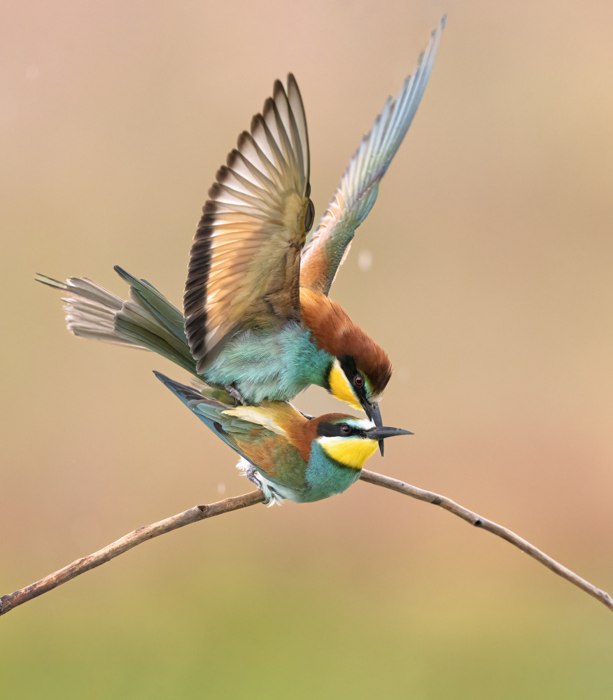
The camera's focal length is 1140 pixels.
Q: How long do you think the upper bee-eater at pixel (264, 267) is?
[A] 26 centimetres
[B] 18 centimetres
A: A
